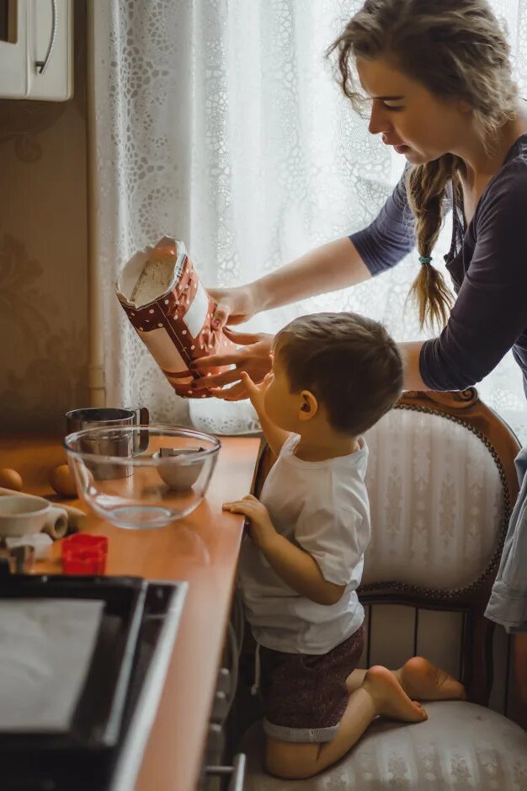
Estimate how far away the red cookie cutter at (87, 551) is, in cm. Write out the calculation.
Opposite edges: (60, 554), (108, 554)
Physical size across the line of sight ≈ 5.3 cm
Apparent size = 108 - 60 = 48 px
Focal length ≈ 860 px
Distance = focal length * physical size / apparent size = 860 * 5.3 / 48 = 95.0 cm
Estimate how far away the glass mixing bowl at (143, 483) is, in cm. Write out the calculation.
Opposite edges: (64, 447), (221, 447)
Physical size across the line of sight ≈ 20.2 cm
Apparent size = 221 - 64 = 157 px
Distance = focal length * physical size / apparent size = 860 * 20.2 / 157 = 110.6 cm
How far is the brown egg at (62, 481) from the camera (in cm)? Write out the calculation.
Opposite edges: (66, 463), (66, 498)
Physical size across the line of sight ≈ 5.3 cm
Apparent size = 498 - 463 = 35 px
Distance = focal length * physical size / apparent size = 860 * 5.3 / 35 = 130.2 cm
